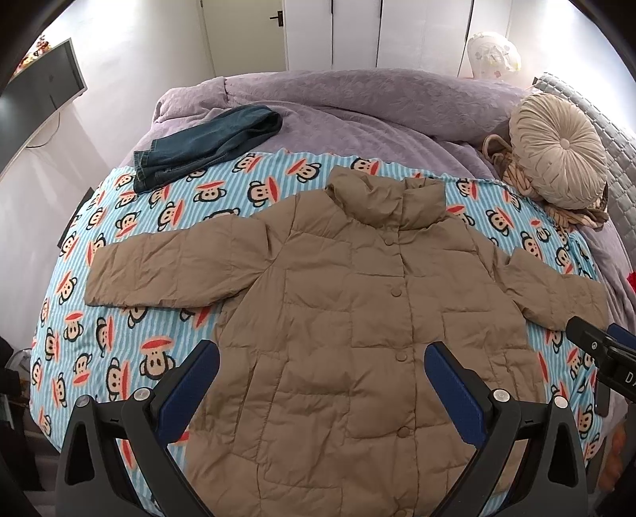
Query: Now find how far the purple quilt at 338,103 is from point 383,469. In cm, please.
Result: ~90.9 cm
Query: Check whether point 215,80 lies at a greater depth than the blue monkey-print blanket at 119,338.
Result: yes
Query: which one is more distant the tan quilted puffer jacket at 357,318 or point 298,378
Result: the tan quilted puffer jacket at 357,318
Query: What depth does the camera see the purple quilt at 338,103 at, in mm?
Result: ~666 mm
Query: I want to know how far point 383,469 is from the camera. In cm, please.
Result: ~22.2 cm
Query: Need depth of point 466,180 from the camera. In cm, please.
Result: ~54.5 cm
